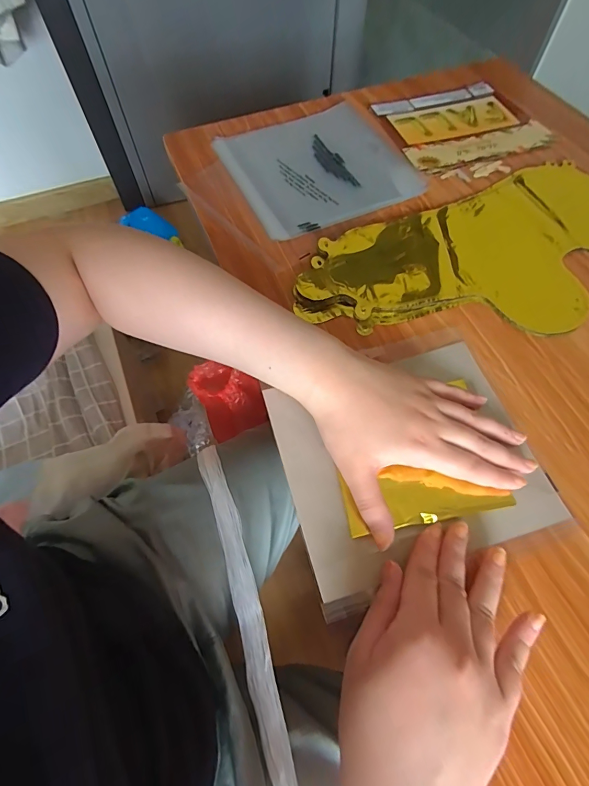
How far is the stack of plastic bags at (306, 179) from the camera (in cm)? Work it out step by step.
Edges: (213, 141), (425, 190)
Real size: about 27.0 cm
Size in the image = sqrt((425 - 213)^2 + (190 - 141)^2) = 218 px
Focal length: about 390 px
Distance from the camera = focal length * real size / size in the image = 390 * 27.0 / 218 = 48.3 cm
